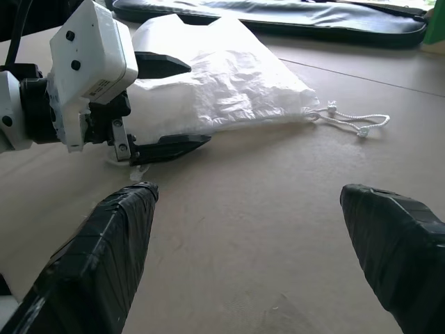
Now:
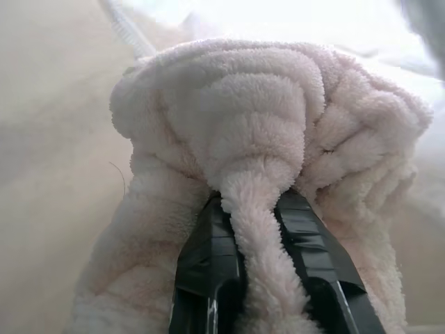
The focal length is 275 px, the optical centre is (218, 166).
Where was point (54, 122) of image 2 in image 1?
hidden
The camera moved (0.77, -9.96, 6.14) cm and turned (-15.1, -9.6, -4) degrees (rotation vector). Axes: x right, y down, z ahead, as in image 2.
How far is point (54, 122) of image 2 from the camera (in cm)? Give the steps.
In image 1: hidden, so can't triangulate
Estimated depth ≈ 23.5 cm
